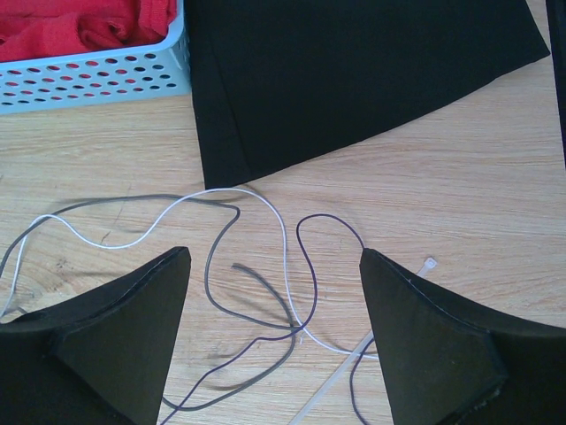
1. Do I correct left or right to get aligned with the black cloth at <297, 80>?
right
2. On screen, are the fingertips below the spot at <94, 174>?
yes
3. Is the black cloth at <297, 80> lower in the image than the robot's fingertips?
no
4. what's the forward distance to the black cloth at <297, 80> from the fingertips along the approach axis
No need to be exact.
~20 cm
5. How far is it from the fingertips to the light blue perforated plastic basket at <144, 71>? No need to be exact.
~21 cm
